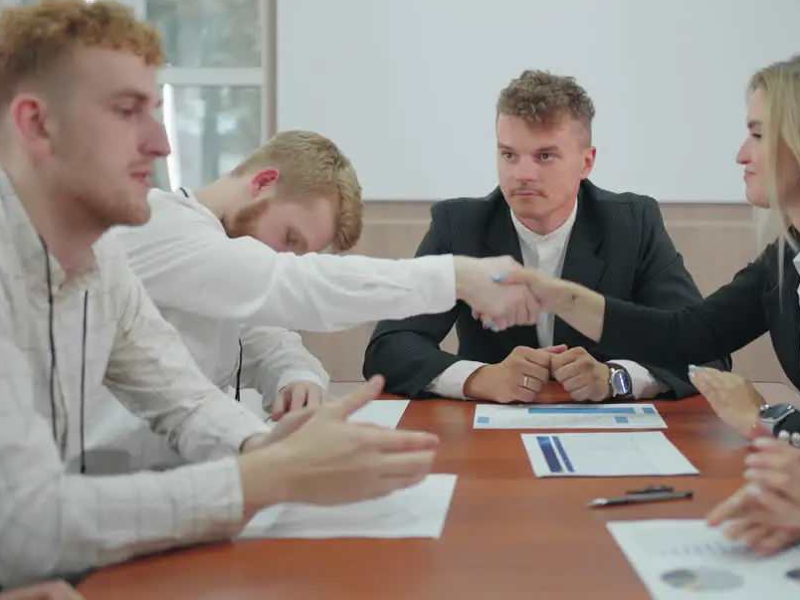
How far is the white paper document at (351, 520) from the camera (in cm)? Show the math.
Opposite edges: (257, 513), (448, 512)
Real size ≈ 24.4 cm
Size in pixels = √((448 − 257)² + (513 − 512)²) = 191 px
Focal length ≈ 1010 px
Distance = focal length × real size ÷ size in pixels = 1010 × 24.4 ÷ 191 = 129.0 cm
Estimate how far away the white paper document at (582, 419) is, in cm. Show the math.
Opposite edges: (474, 416), (662, 417)
Real size ≈ 38.3 cm
Size in pixels = √((662 − 474)² + (417 − 416)²) = 188 px
Distance = focal length × real size ÷ size in pixels = 1010 × 38.3 ÷ 188 = 205.8 cm
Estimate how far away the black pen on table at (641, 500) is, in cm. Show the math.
Opposite edges: (588, 503), (693, 492)
Real size ≈ 14.2 cm
Size in pixels = √((693 − 588)² + (503 − 492)²) = 106 px
Distance = focal length × real size ÷ size in pixels = 1010 × 14.2 ÷ 106 = 135.3 cm
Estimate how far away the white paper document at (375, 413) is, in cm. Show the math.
Opposite edges: (349, 419), (409, 401)
Real size ≈ 13.0 cm
Size in pixels = √((409 − 349)² + (419 − 401)²) = 63 px
Distance = focal length × real size ÷ size in pixels = 1010 × 13.0 ÷ 63 = 208.4 cm
